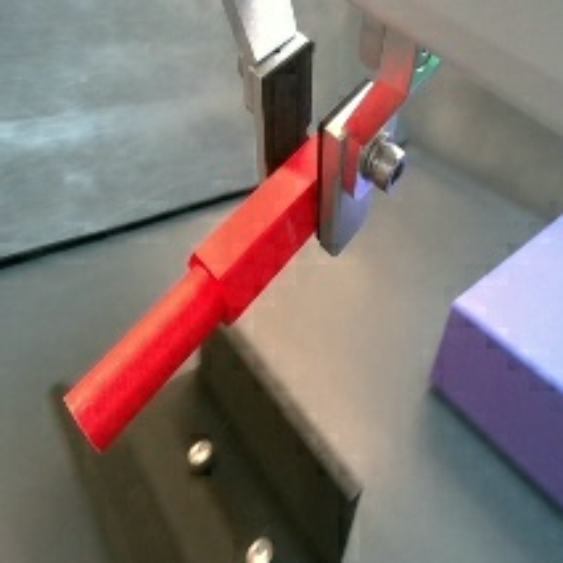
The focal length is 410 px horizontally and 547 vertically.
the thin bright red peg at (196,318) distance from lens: 13.0 cm
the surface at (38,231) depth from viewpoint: 31.4 cm
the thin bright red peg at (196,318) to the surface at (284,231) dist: 3.5 cm
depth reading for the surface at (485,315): 24.2 cm
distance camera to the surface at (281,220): 13.4 cm
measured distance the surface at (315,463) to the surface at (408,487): 8.0 cm
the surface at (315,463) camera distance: 17.3 cm
